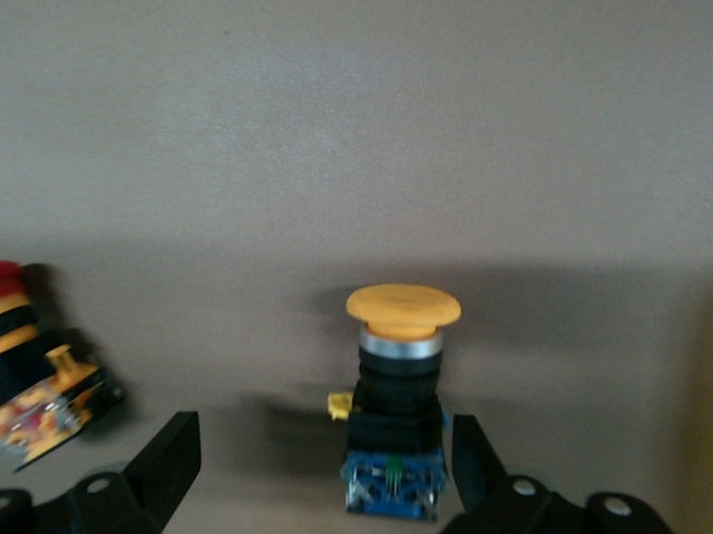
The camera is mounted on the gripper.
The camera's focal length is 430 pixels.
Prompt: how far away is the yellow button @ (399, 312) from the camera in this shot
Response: About 13.5 centimetres.

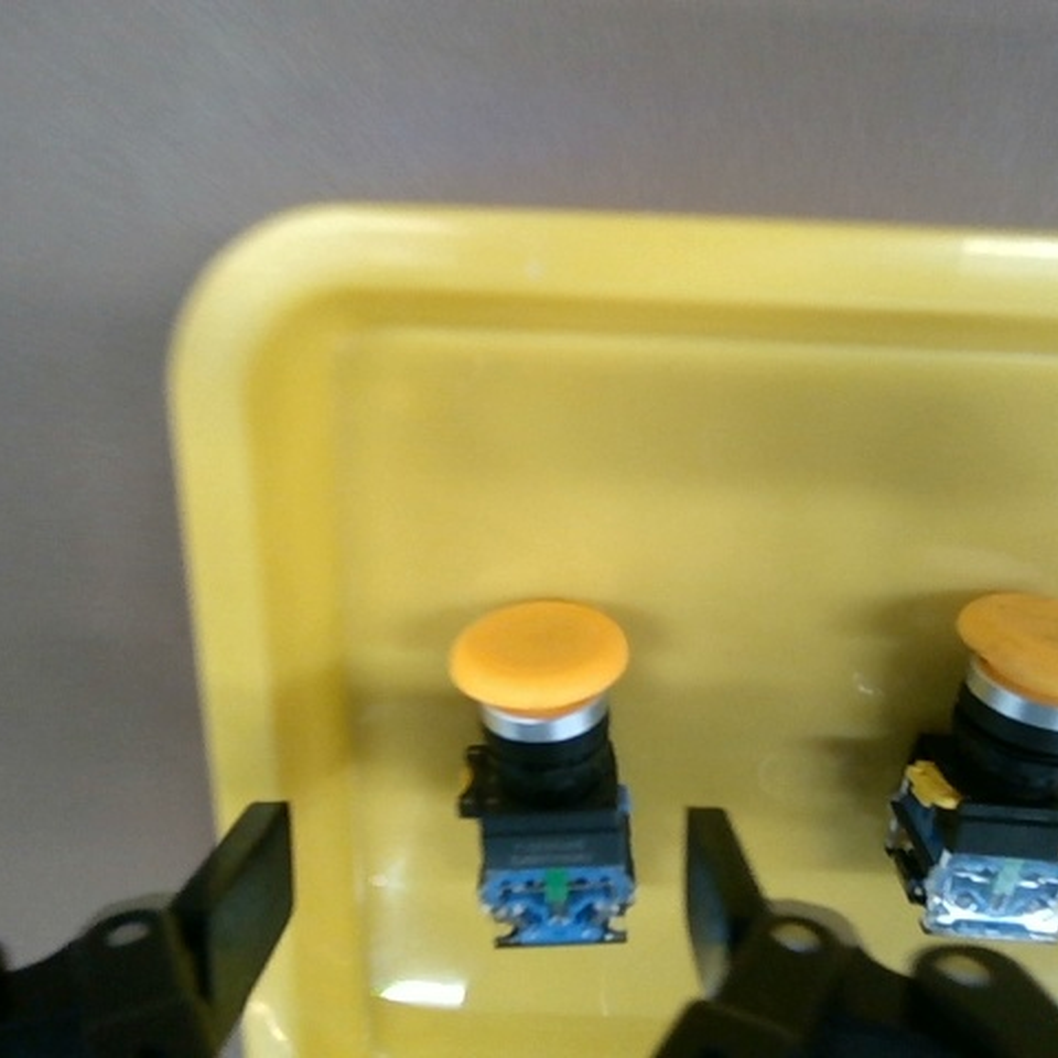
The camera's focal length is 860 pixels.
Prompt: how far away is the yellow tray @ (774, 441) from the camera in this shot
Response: About 19.2 centimetres.

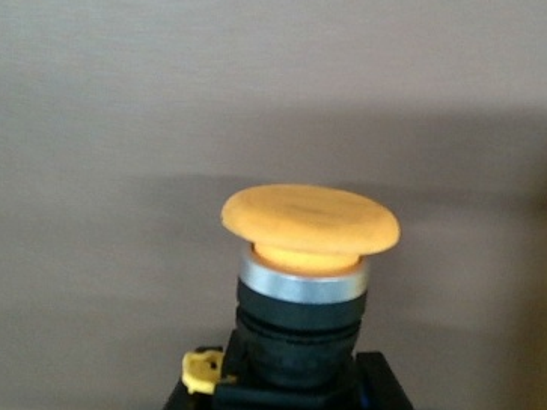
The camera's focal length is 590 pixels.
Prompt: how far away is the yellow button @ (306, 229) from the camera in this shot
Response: About 12.4 centimetres.

